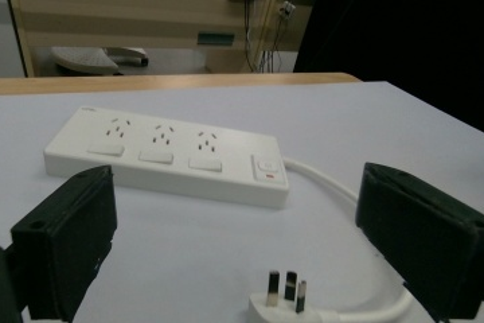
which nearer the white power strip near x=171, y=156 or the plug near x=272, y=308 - The plug.
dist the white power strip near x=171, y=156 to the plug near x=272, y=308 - 14.5cm.
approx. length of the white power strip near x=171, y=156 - 21.2cm.
